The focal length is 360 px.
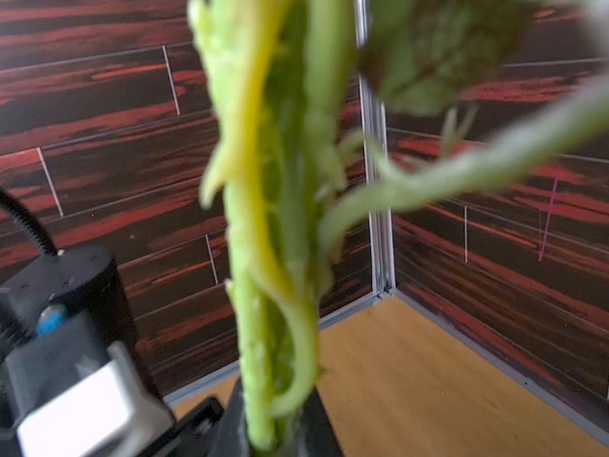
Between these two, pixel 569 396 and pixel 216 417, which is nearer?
pixel 216 417

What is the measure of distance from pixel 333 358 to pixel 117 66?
2.157ft

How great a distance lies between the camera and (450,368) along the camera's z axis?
72.0 centimetres

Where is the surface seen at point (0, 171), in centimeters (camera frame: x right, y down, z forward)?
(-47.1, -8.1, 49.5)

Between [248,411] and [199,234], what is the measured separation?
0.654 meters

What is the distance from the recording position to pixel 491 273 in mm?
680

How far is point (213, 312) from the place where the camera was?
2.534 ft

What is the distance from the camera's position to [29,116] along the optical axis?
49.1cm

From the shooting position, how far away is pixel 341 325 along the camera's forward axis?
33.67 inches

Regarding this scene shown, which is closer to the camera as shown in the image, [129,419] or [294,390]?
[294,390]

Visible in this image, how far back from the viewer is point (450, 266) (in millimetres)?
763

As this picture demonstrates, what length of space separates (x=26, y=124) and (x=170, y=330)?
0.447 metres

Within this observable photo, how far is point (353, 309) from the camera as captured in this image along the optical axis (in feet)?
3.018

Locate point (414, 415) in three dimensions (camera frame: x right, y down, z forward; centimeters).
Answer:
(17.7, 28.5, 64.5)

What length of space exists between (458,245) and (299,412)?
707 mm

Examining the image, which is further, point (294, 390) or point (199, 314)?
point (199, 314)

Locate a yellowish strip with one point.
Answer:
(249, 98)

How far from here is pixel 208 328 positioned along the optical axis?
778mm
